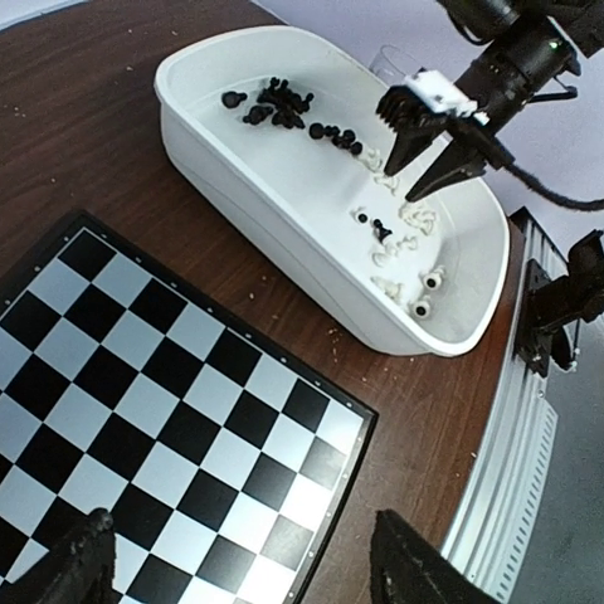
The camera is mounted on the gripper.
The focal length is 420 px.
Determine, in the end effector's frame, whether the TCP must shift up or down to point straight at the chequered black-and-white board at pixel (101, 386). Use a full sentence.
For pointing at the chequered black-and-white board at pixel (101, 386), the required vertical shift in the gripper's frame is down.
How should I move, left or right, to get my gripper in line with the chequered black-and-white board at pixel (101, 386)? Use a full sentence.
Relative to the gripper, the chequered black-and-white board is on the left.
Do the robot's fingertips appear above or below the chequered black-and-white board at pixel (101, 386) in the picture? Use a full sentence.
The robot's fingertips appear below the chequered black-and-white board at pixel (101, 386) in the picture.
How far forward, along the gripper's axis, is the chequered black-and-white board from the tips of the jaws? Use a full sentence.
Along where the gripper points, the separation between its tips and the chequered black-and-white board is 14.9 cm.
